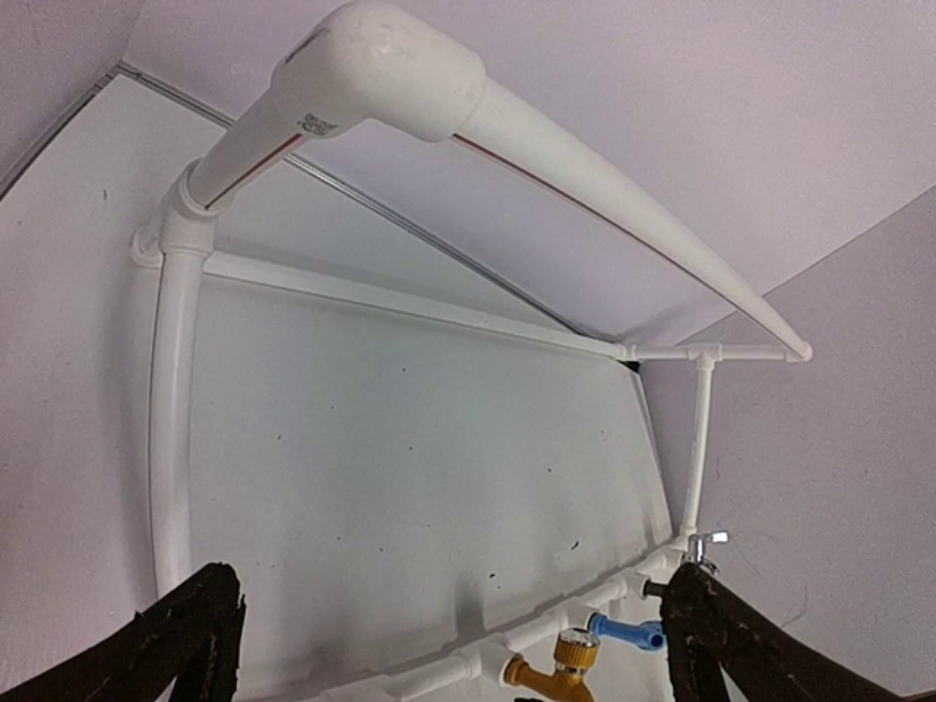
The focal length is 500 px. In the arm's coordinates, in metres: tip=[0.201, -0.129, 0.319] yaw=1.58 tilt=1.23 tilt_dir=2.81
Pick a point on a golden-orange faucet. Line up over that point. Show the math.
Golden-orange faucet: pixel (576, 644)
Going straight down, the gripper lands at: (153, 610)
Gap right in the image ≈ 0.308 m
Gap up in the image ≈ 0.000 m
Image right, in the arm's axes = (cos(yaw), sin(yaw)) = (cos(1.58), sin(1.58)) = (-0.009, 1.000)
Image up, in the arm's axes = (-sin(yaw), cos(yaw)) = (-1.000, -0.009)
Move = gap right × image right + gap up × image up = 0.308 × (-0.009, 1.000) + 0.000 × (-1.000, -0.009) = (-0.003, 0.308) m
Goal = tip + move = (0.201, -0.129) + (-0.003, 0.308) = (0.198, 0.179) m
Length of the move = √((-0.003)² + 0.308²) = 0.308 m
Lined up before moving (within 0.02 m)? 0.308 ≥ 0.02, so no
